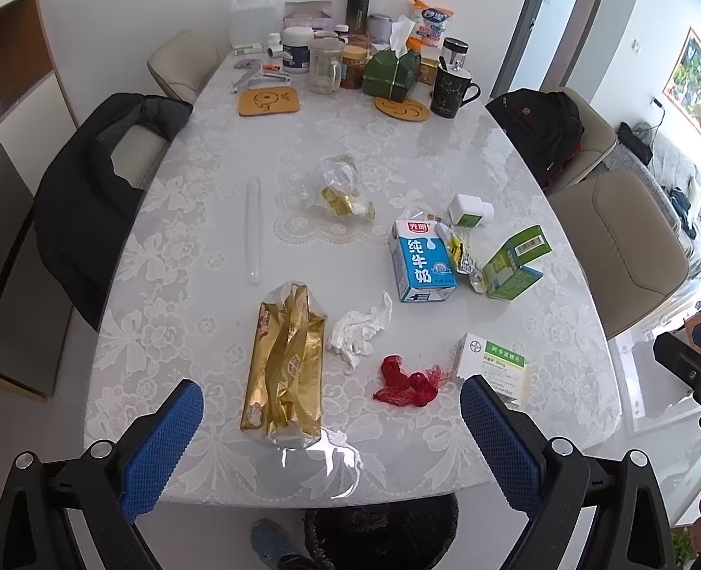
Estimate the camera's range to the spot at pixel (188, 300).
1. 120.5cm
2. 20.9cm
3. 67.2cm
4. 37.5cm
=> 4
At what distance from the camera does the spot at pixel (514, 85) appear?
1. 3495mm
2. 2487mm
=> 2
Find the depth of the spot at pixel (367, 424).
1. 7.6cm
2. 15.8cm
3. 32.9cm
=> 3
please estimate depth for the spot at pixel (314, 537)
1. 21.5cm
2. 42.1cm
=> 2
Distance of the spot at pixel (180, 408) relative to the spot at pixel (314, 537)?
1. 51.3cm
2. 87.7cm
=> 1
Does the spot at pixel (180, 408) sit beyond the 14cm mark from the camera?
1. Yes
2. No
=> 2
